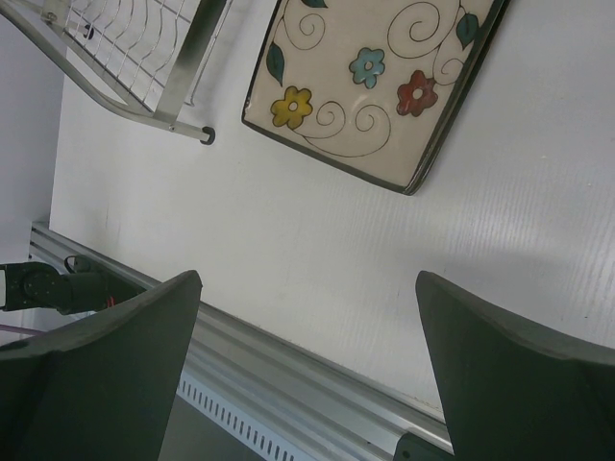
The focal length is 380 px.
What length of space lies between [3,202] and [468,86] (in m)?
0.846

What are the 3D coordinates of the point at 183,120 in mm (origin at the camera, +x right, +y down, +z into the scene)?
(-172, -157, 511)

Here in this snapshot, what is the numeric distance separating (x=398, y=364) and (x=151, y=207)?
41.3 cm

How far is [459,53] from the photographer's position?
11.28 inches

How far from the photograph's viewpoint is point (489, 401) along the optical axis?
89 millimetres

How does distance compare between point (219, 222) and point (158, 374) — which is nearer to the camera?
point (158, 374)

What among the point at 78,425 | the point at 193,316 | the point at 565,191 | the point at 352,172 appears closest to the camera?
the point at 78,425

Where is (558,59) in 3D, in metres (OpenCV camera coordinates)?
(0.183, -0.129, 0.271)

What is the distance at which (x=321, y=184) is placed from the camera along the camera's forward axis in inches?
15.25

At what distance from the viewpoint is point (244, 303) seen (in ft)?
1.478

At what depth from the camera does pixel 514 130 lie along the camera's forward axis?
288mm

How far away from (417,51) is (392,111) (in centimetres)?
5.2

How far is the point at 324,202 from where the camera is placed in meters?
0.386

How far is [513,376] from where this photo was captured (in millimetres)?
79

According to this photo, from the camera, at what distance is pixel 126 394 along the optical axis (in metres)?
0.092

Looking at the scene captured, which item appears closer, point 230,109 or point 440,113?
point 440,113

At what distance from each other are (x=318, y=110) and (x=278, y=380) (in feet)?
0.963

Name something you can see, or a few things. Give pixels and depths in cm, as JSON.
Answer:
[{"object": "flowered plate", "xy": [375, 77], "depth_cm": 33.2}]
